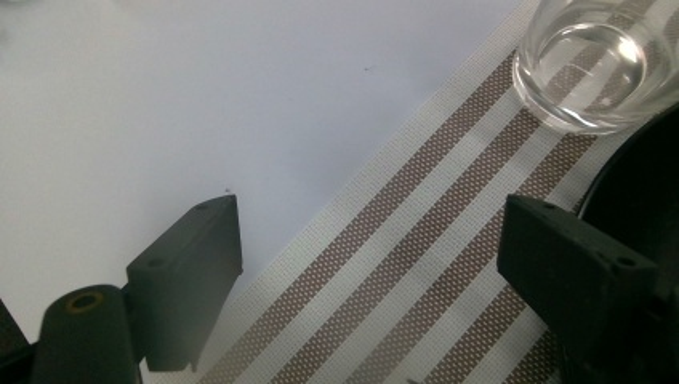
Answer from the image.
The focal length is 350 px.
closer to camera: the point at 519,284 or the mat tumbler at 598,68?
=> the point at 519,284
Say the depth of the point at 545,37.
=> roughly 175 millimeters
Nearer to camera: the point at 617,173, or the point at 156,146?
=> the point at 617,173
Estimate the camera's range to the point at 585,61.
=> roughly 169 millimeters
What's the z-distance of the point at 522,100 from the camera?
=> roughly 168 millimeters
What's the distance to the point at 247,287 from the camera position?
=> roughly 163 millimeters
